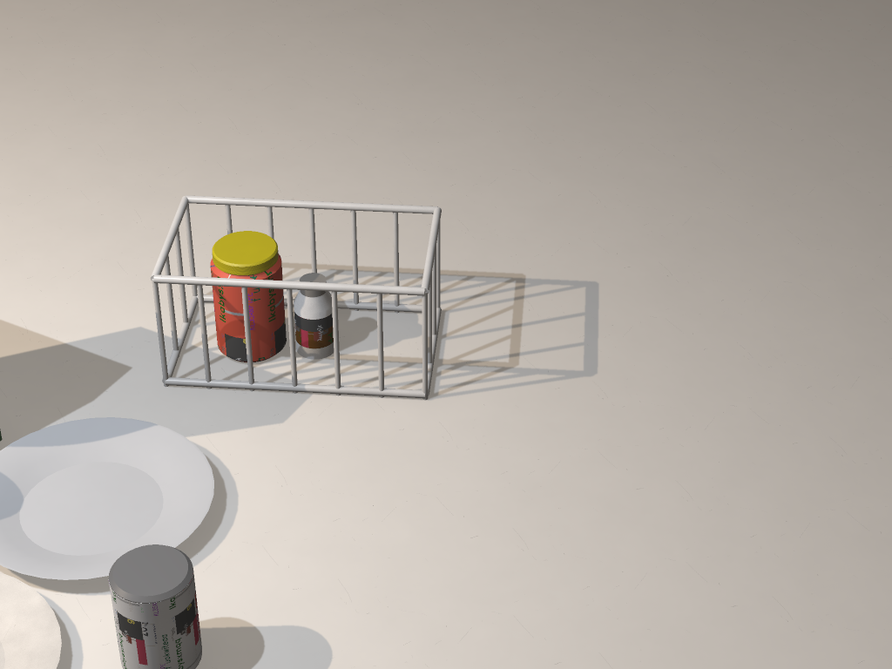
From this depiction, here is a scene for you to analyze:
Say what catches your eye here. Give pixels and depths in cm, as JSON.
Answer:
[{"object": "bottle", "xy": [314, 320], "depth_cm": 194.4}, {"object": "jar", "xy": [262, 302], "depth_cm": 192.1}]

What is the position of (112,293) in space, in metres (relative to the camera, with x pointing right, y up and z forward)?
(-0.399, 0.049, 2.083)

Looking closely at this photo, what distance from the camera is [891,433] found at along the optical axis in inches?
73.55

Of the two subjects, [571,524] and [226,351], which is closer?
[571,524]

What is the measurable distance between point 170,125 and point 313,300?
23.56 inches

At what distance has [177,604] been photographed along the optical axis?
1520 mm

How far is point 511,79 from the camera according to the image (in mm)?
2538

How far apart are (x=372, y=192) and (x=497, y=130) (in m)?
0.24

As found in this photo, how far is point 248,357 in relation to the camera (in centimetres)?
189.9

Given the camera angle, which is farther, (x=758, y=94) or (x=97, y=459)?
(x=758, y=94)

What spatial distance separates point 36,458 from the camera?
1.81m

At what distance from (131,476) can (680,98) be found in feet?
3.51

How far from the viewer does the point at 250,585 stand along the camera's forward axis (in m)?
1.67

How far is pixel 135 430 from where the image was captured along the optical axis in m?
1.84

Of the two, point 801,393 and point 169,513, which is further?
point 801,393

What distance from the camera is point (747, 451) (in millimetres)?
1842

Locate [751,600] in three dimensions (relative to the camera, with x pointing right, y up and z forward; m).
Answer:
(0.291, -0.254, 1.660)

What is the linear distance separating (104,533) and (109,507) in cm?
3.9
